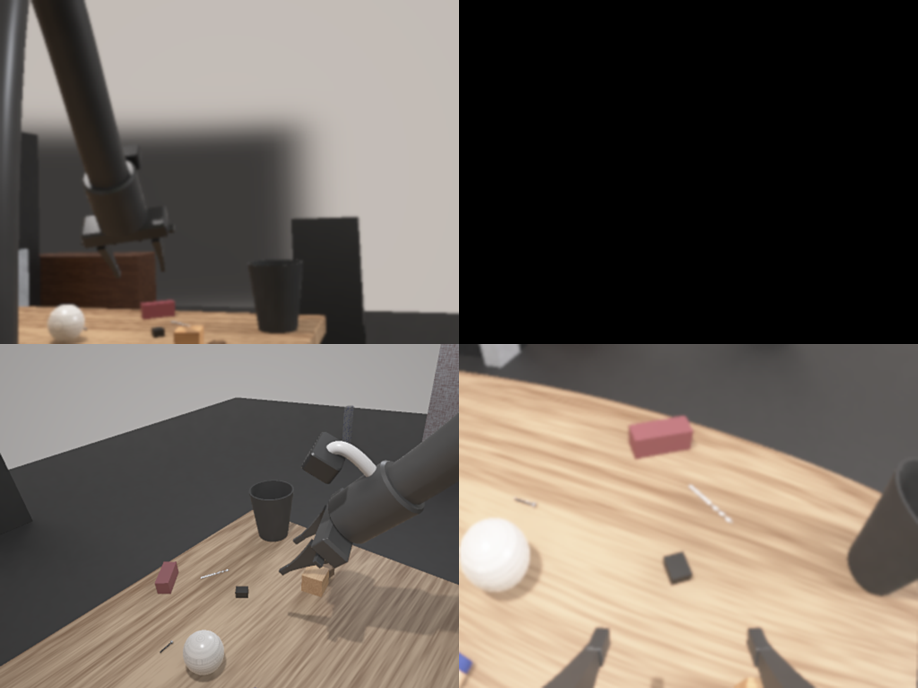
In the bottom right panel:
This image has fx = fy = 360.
Getting the fingertips onto the cup near (903, 540) requires moving 16.6 cm to the right, 2.4 cm up and 8.6 cm forward.
Comparing the block near (678, 568) with the ball near (493, 554), the fingertips are nearer to the block.
